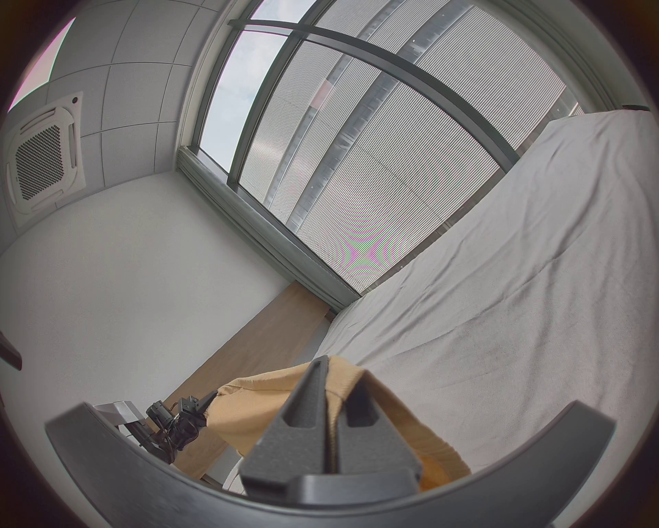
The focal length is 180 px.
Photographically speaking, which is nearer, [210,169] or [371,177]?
[371,177]

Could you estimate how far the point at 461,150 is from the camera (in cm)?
76.0

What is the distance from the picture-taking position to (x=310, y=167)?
1212 millimetres

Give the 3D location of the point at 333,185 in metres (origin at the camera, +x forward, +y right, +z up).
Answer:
(1.195, 0.031, 0.554)

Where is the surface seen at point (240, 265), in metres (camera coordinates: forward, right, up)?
(1.421, -0.758, -0.011)

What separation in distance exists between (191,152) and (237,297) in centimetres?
175.4

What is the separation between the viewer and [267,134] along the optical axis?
1229 millimetres

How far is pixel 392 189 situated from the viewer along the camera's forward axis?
40.85 inches

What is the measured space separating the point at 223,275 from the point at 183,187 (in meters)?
1.274

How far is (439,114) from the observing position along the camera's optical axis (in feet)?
2.368

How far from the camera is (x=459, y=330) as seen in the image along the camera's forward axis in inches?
13.73

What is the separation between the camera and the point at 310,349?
3.908 feet

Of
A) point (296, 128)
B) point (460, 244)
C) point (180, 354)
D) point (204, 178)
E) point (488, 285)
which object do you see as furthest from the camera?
point (204, 178)

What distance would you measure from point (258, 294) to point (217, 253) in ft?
1.685

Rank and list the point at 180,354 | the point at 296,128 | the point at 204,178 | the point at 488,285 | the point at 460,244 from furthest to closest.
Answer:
the point at 204,178
the point at 296,128
the point at 180,354
the point at 460,244
the point at 488,285

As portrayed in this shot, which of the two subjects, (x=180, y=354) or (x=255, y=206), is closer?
(x=180, y=354)

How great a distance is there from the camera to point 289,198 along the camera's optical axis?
55.33 inches

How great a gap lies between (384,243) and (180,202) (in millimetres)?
1978

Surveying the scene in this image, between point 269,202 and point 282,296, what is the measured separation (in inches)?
33.29

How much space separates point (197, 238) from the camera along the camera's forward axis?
1327 mm

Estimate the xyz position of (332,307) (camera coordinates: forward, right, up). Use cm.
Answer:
(150.1, 2.3, -37.0)

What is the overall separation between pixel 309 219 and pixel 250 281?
70.4 centimetres

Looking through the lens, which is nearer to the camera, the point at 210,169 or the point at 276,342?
the point at 276,342
